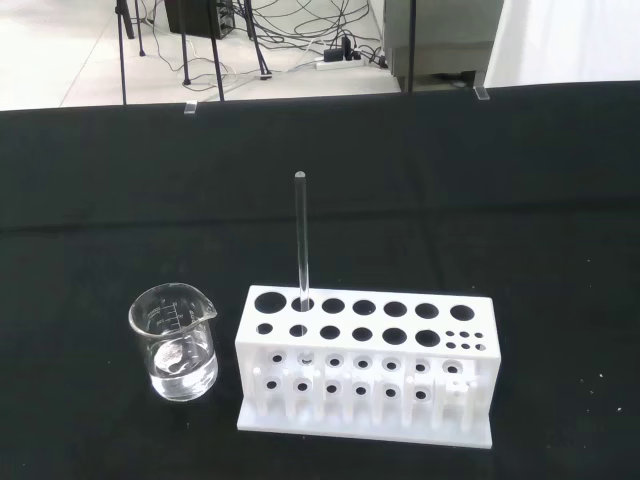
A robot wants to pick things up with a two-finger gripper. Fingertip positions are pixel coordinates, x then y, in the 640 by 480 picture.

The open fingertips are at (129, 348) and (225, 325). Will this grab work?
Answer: Yes

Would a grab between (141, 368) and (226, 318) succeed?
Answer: Yes

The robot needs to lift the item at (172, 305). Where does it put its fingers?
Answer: [[127, 344], [224, 315]]

